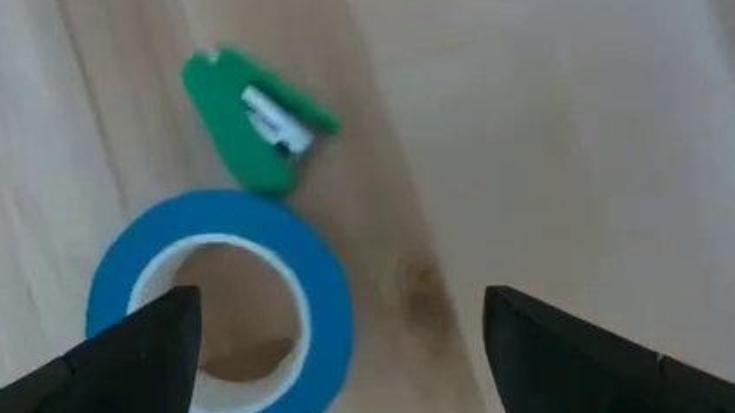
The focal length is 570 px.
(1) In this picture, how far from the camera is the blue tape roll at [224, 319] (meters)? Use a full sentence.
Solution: Along the camera's viewing axis, the blue tape roll at [224, 319] is 0.15 meters out.
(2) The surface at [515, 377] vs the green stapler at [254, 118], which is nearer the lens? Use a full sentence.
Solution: Comparing the surface at [515, 377] and the green stapler at [254, 118], the smaller distance from the camera belongs to the surface at [515, 377].
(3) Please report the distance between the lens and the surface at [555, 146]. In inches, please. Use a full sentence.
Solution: Relative to the camera, the surface at [555, 146] sits at a depth of 6 inches.
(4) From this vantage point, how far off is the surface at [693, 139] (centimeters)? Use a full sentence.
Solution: Relative to the camera, the surface at [693, 139] sits at a depth of 16 centimeters.
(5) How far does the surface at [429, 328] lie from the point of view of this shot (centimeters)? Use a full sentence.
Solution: In camera coordinates, the surface at [429, 328] has a depth of 15 centimeters.
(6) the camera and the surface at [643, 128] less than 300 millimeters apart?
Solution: Yes
